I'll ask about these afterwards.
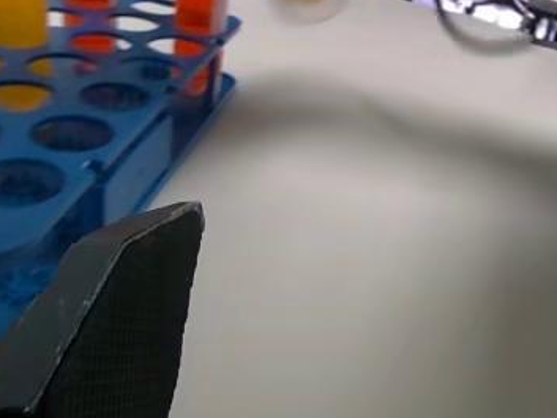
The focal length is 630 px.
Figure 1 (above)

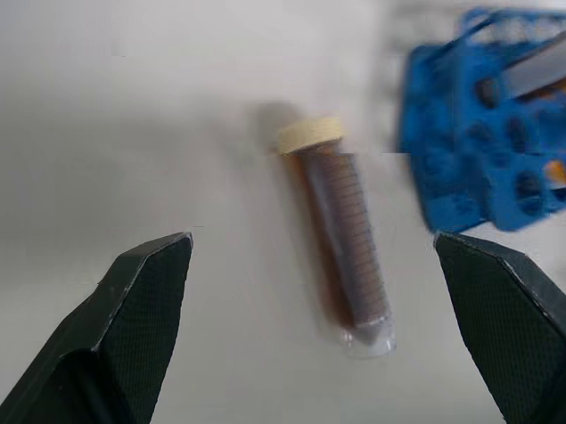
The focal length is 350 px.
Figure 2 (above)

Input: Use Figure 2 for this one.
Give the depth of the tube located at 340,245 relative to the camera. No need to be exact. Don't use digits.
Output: One hundred seventy-one millimetres.
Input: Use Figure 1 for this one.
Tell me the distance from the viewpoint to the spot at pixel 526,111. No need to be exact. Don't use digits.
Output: Four hundred forty-seven millimetres.
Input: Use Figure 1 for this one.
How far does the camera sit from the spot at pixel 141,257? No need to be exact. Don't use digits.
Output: Seventy-nine millimetres.
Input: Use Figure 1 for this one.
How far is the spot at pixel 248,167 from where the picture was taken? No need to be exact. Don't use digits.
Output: Three hundred twenty-one millimetres.
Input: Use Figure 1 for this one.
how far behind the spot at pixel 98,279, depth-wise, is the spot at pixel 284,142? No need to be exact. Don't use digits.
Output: Two hundred seventy-seven millimetres.
